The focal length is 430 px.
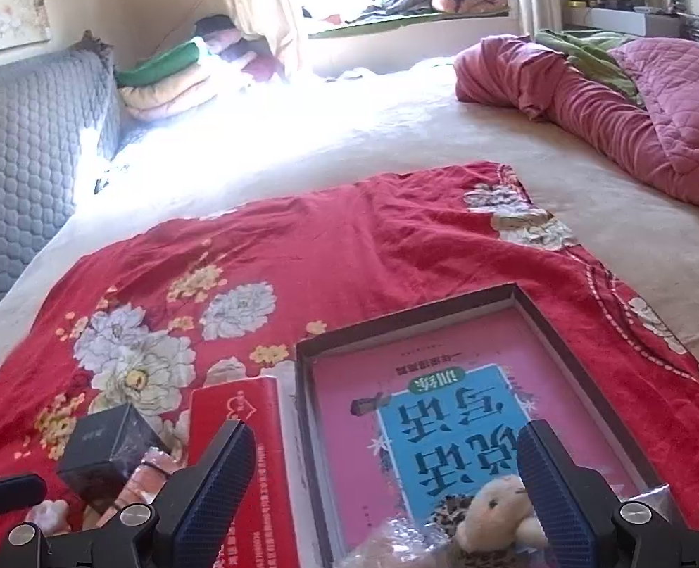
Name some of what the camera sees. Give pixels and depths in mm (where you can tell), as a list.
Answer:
- red floral cloth [327, 224]: 660 mm
- small plush toy [494, 509]: 221 mm
- shallow pink tray [420, 305]
- red tissue pack [250, 502]
- black box [105, 449]: 304 mm
- crinkled clear bag [380, 562]

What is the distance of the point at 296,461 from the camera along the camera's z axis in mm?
270

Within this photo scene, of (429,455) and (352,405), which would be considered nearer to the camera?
(429,455)

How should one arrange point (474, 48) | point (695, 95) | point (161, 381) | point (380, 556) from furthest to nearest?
point (474, 48) → point (695, 95) → point (161, 381) → point (380, 556)

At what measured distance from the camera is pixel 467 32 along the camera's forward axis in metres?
2.597

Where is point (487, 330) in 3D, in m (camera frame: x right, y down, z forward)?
(0.132, 0.044, 0.401)

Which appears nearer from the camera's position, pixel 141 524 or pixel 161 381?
pixel 141 524

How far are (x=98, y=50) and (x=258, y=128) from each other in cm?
110.1

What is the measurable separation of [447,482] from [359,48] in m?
2.953

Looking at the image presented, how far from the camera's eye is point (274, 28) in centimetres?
232.0

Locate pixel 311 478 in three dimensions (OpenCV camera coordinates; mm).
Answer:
(-30, 139, 292)

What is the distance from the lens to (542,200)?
60.6cm

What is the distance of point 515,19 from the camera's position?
2.524 metres

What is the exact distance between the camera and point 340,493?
0.991ft

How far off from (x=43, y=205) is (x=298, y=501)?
126.8cm

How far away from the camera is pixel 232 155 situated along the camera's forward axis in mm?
1131

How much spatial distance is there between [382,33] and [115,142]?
1947 mm

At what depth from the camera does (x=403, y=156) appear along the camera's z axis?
85.0 centimetres
